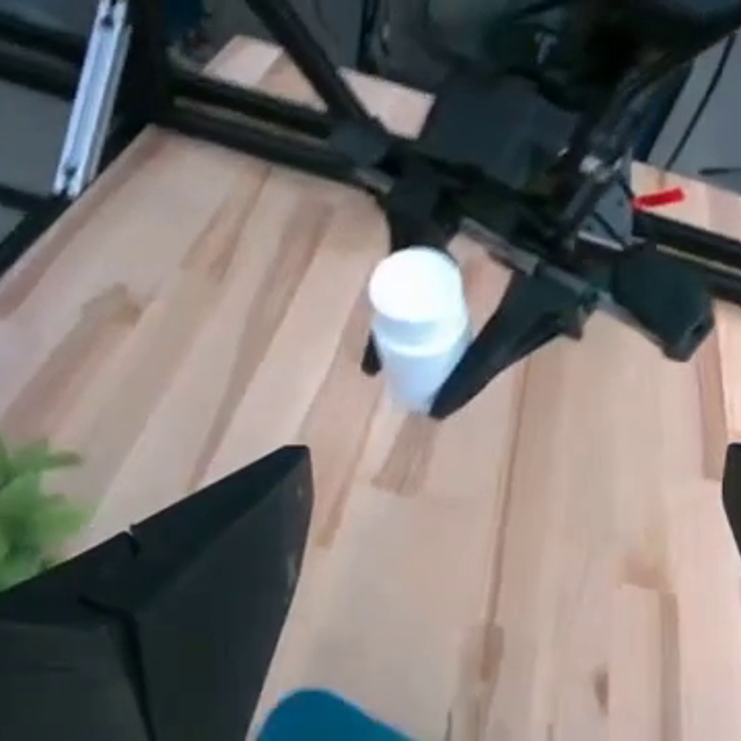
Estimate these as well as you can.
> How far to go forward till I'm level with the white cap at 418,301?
153 mm.
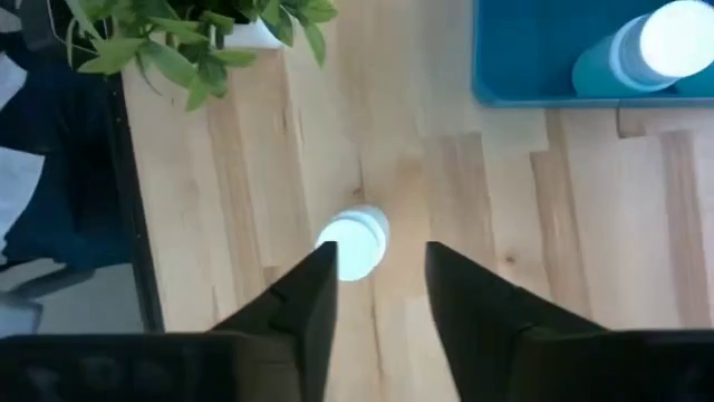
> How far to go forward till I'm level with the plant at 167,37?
86 mm.
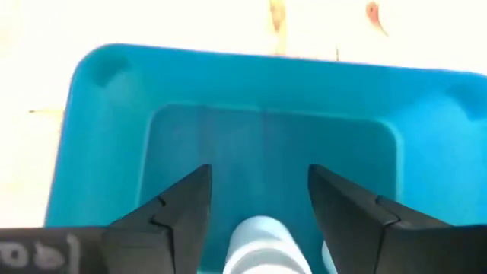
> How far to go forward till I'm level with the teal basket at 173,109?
71 mm.
